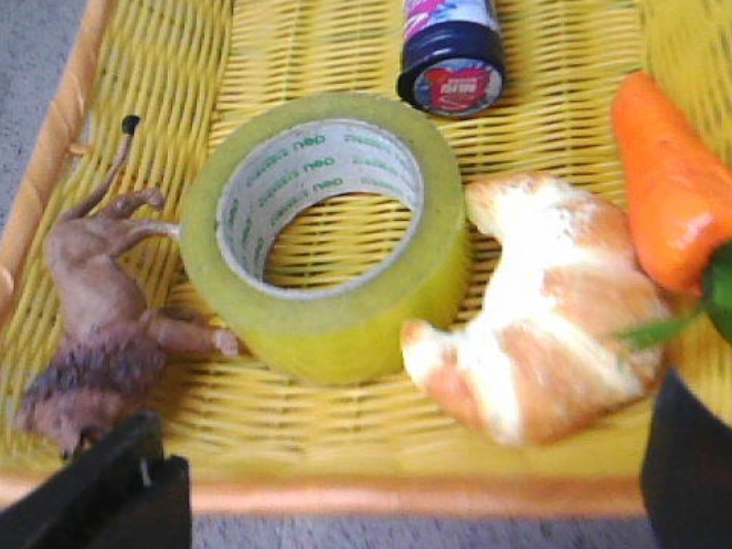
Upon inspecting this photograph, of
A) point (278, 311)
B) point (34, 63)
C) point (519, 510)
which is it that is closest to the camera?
point (519, 510)

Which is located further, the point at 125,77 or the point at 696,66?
the point at 125,77

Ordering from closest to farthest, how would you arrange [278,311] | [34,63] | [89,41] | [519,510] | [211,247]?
[519,510], [278,311], [211,247], [89,41], [34,63]

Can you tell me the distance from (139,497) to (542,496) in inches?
5.54

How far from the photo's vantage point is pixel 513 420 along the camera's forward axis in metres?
0.244

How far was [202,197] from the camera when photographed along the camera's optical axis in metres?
0.301

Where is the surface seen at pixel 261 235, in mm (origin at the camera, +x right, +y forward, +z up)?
(-45, 329, 17)

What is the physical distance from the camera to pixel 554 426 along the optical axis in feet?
0.799

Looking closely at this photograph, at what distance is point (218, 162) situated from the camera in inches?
12.14

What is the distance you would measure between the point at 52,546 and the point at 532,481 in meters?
0.162

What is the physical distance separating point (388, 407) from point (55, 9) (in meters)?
0.352

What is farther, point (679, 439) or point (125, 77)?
point (125, 77)

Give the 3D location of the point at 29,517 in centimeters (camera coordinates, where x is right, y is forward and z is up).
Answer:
(-3.7, 8.6, -2.7)

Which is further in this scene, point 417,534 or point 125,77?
point 125,77

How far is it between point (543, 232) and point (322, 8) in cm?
21.7

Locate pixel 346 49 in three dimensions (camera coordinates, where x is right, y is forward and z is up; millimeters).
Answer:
(-10, 395, 119)

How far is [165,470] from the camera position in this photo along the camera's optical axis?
0.380 ft

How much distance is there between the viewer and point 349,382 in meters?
0.293

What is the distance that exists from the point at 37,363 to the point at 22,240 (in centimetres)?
5.0

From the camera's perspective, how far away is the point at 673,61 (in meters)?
0.322

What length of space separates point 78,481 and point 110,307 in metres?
0.202

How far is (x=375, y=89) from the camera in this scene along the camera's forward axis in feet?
1.253

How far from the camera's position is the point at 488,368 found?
24.8cm
